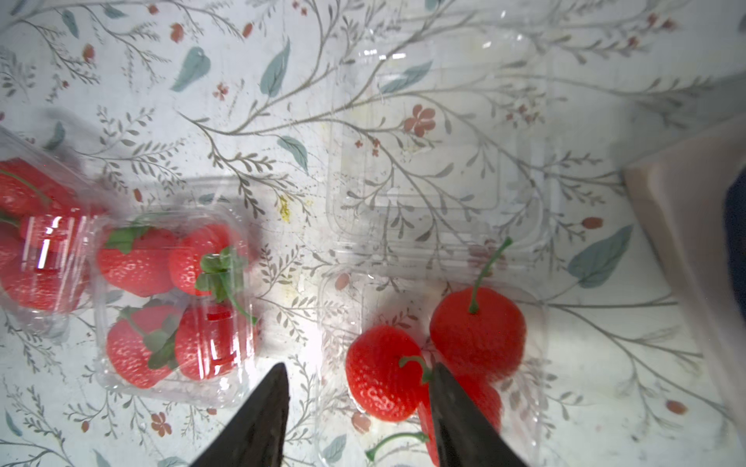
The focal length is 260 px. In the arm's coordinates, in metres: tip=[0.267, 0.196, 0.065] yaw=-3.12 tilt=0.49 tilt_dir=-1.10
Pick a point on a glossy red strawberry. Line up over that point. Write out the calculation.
Glossy red strawberry: at (387, 388)
Going straight down, the gripper lands at: (376, 345)
Offset right in the picture ≈ 0.006 m
Offset up in the picture ≈ -0.016 m
Picture right, in the arm's axes = (cos(yaw), sin(yaw)) = (cos(-3.12), sin(-3.12)) = (-1.000, -0.022)
Picture up, in the arm's axes = (-sin(yaw), cos(yaw)) = (0.022, -1.000)
Move = offset right · picture right + offset up · picture up = 0.006 · (-1.000, -0.022) + (-0.016) · (0.022, -1.000) = (-0.006, 0.016) m
New position = tip + move = (0.267, 0.196) + (-0.006, 0.016) = (0.261, 0.212) m
Length of the move = √((-0.006)² + 0.016²) = 0.017 m
Lined up before the move (within 0.02 m)? 0.017 < 0.02, so yes
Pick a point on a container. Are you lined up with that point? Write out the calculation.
Container: at (172, 260)
Going straight down, the gripper lands at: (376, 345)
Offset right in the picture ≈ -0.106 m
Offset up in the picture ≈ 0.033 m
Picture right, in the arm's axes = (cos(yaw), sin(yaw)) = (cos(-3.12), sin(-3.12)) = (-1.000, -0.022)
Picture up, in the arm's axes = (-sin(yaw), cos(yaw)) = (0.022, -1.000)
Move = offset right · picture right + offset up · picture up = -0.106 · (-1.000, -0.022) + 0.033 · (0.022, -1.000) = (0.107, -0.031) m
New position = tip + move = (0.267, 0.196) + (0.107, -0.031) = (0.374, 0.165) m
Length of the move = √(0.107² + (-0.031)²) = 0.111 m
Lined up (within 0.02 m)? 0.111 ≥ 0.02, so no
